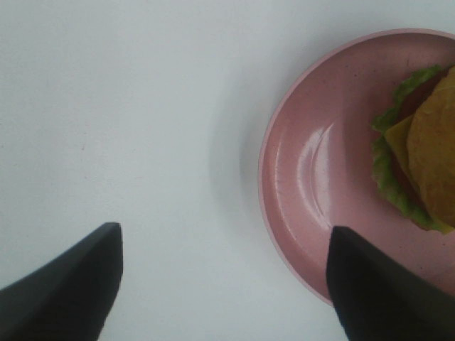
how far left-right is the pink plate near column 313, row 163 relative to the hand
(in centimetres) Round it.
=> 7cm right.
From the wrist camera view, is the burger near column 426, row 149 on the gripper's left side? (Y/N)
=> N.
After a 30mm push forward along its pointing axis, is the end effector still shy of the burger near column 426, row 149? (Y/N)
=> Y.
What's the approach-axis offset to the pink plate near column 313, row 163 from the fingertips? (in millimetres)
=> 141mm.
